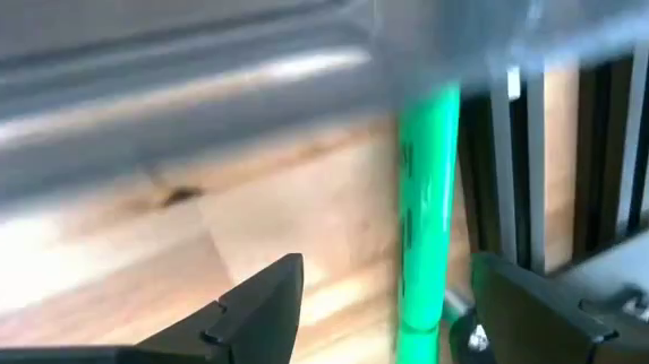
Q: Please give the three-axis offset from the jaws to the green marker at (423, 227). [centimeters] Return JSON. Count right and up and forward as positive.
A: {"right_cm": 1.1, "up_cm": 0.6, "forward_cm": 1.4}
